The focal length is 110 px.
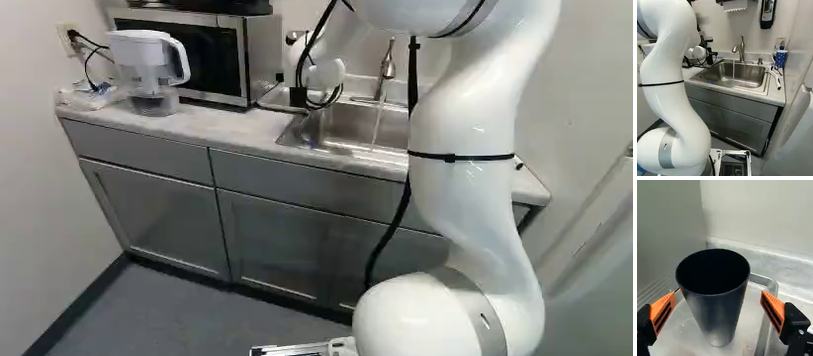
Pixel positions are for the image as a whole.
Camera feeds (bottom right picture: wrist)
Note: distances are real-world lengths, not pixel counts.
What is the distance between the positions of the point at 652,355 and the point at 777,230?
40.0cm

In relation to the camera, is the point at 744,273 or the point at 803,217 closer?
the point at 744,273

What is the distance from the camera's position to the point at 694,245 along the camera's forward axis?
0.963 ft

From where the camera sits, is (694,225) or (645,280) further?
(694,225)

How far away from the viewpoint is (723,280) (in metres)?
0.187

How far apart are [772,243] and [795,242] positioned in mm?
56

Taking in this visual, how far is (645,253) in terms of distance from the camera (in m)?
0.177

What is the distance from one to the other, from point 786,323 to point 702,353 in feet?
0.549

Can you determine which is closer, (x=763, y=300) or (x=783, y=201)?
(x=763, y=300)

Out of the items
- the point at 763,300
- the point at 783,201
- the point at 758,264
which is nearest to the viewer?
the point at 763,300

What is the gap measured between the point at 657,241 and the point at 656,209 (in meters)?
0.053

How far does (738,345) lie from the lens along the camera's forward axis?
0.206 metres

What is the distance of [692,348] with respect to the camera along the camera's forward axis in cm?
19.7

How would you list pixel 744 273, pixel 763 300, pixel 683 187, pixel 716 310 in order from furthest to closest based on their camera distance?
pixel 683 187 → pixel 763 300 → pixel 744 273 → pixel 716 310

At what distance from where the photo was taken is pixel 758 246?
0.341m

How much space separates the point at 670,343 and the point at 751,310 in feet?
0.625

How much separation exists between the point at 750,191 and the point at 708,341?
0.356m

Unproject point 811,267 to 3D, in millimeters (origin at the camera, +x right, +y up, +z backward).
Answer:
(224, 2, -293)

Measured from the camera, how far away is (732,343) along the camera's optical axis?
0.209m

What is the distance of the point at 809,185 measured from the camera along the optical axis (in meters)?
0.231

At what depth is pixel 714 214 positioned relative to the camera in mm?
351

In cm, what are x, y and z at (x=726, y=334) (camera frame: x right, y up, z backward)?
(0.2, -10.7, -17.1)

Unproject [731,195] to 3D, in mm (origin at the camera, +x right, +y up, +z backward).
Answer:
(17, 201, -301)
